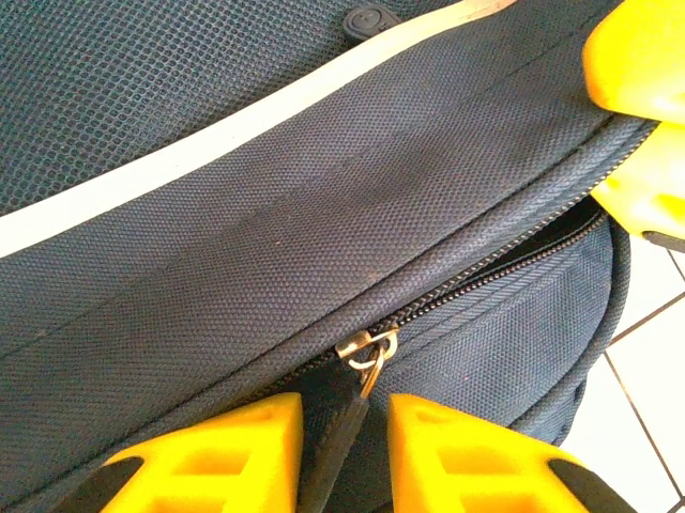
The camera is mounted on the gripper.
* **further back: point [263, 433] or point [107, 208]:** point [107, 208]
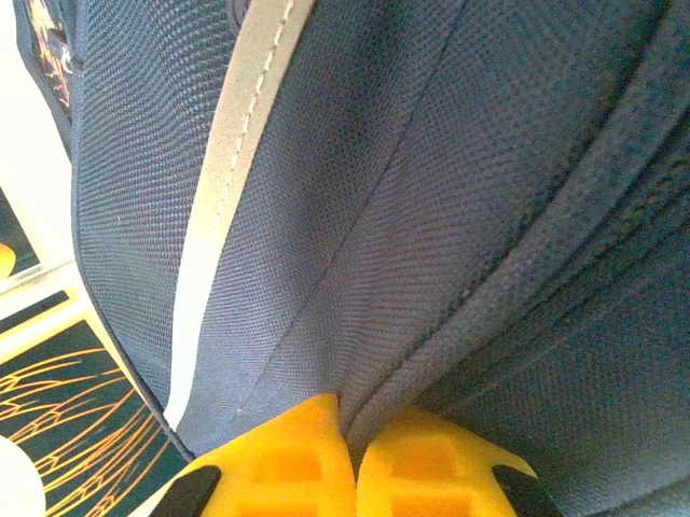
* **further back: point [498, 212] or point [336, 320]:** point [336, 320]
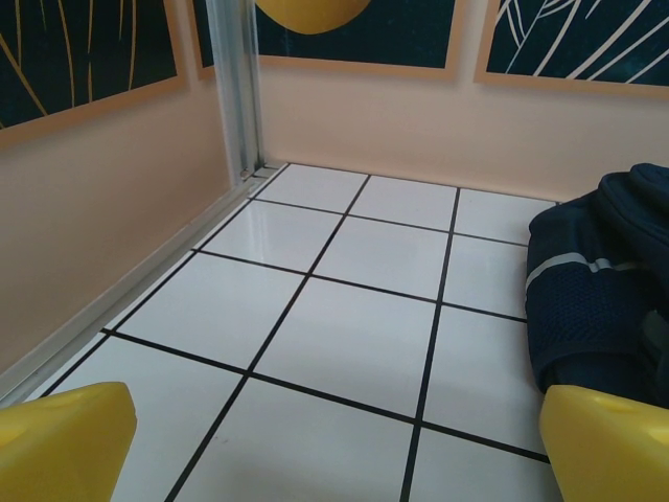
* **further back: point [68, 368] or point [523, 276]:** point [523, 276]
